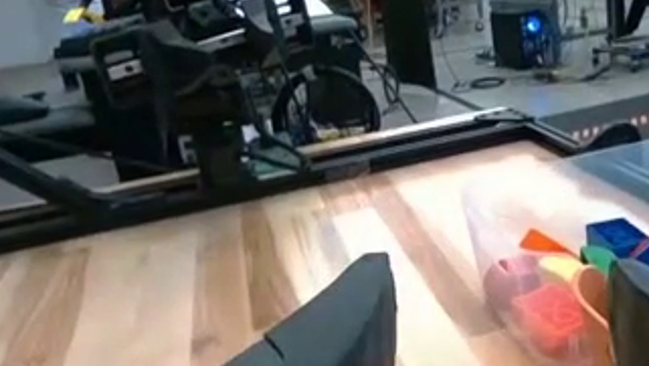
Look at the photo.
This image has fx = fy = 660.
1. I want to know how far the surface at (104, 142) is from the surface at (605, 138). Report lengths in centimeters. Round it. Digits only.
75
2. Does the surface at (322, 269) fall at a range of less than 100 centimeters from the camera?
Yes.
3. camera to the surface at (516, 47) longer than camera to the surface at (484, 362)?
Yes.
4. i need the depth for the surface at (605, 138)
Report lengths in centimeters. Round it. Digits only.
68
